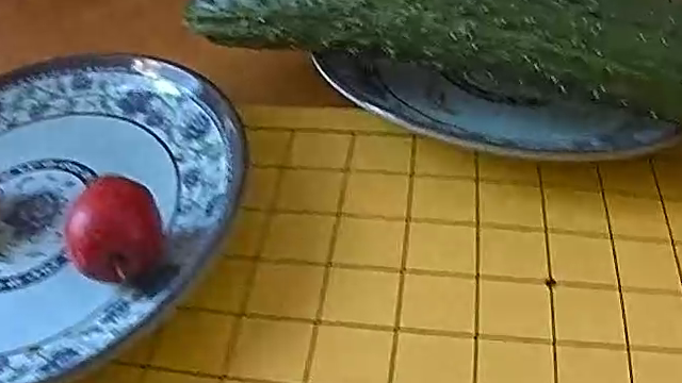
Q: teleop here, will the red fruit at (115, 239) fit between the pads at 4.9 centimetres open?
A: yes
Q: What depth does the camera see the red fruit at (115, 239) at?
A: approx. 18.5 centimetres
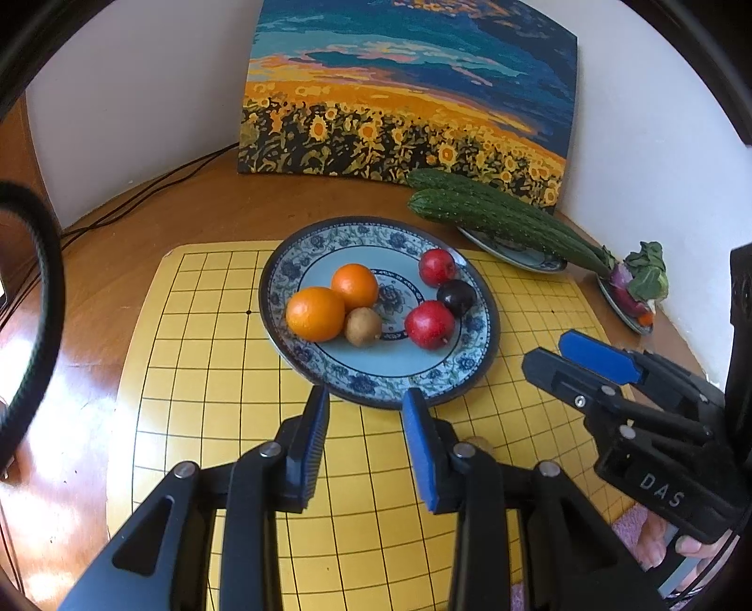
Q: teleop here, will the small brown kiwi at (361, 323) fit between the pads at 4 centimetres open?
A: yes
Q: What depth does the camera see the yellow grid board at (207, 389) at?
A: approx. 15.1 centimetres
